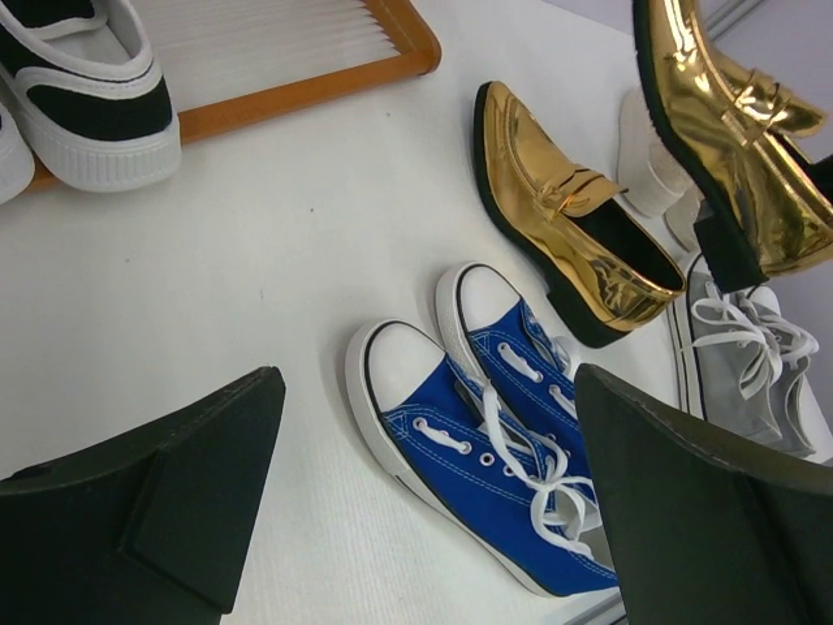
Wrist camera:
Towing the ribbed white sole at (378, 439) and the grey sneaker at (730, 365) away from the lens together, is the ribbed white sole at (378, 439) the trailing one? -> Yes
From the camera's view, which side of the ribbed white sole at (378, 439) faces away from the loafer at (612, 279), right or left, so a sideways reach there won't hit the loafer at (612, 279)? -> Left
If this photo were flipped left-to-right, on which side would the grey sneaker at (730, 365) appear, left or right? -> Left
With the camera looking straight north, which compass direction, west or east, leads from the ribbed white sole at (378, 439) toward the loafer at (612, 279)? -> East
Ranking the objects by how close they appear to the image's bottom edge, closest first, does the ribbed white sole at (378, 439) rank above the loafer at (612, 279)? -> Yes
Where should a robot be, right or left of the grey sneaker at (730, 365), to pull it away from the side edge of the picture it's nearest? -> Left
